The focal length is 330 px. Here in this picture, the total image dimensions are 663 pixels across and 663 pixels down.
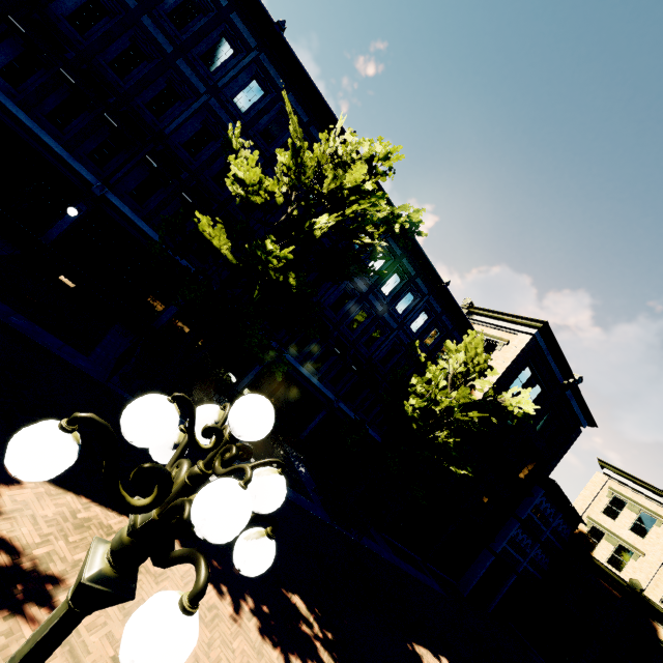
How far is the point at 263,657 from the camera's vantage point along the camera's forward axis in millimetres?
5668

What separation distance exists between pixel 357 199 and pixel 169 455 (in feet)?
33.6

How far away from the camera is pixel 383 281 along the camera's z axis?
19.5m

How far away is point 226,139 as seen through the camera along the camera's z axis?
402 inches

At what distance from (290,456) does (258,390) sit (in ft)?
12.6

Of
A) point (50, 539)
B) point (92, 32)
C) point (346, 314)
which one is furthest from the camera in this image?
point (346, 314)

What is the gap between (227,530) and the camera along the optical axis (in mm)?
1312

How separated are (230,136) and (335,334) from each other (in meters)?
11.2

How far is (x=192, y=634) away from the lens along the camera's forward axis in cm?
113

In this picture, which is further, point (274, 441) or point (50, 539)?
point (274, 441)

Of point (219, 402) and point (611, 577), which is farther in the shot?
point (611, 577)

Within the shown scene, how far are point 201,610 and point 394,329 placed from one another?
16746mm

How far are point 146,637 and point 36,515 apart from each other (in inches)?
211

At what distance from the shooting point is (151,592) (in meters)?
5.08

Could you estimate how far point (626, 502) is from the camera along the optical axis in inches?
1025

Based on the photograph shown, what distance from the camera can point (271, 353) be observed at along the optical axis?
11.4 m

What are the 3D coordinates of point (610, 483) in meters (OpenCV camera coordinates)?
(23.02, 12.51, 27.33)

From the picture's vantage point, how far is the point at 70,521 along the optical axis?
5023 mm

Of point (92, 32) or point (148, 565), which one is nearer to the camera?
point (148, 565)

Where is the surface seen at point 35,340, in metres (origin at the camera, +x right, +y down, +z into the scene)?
(-7.14, 0.21, 8.01)

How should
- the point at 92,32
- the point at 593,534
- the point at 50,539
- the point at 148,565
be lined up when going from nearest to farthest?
the point at 50,539 < the point at 148,565 < the point at 92,32 < the point at 593,534

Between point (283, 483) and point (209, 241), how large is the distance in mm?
8079

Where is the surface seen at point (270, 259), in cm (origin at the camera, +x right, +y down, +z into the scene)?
(-151, -180, 827)
